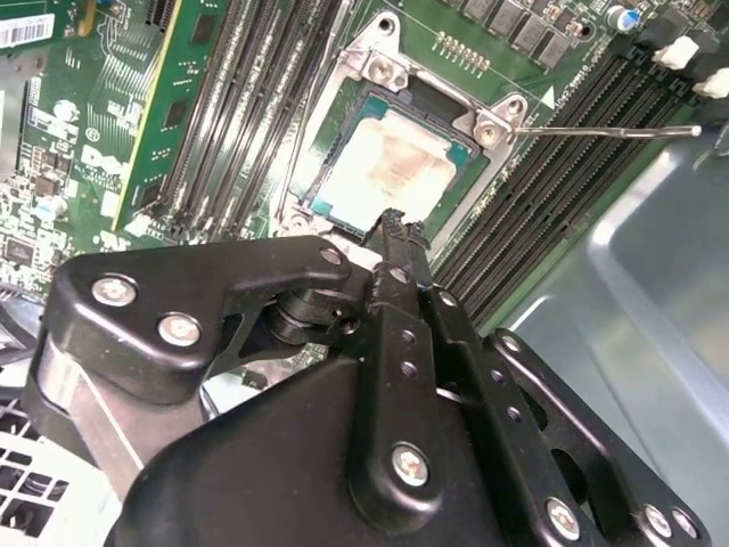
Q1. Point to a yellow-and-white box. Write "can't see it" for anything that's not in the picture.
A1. can't see it

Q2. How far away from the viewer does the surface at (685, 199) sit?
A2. 6.6 in

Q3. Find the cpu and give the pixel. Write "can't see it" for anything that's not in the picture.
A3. (393, 171)

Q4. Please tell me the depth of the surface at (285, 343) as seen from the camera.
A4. 4.3 in

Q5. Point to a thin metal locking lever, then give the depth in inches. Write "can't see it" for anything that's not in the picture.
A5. (604, 130), 6.7 in

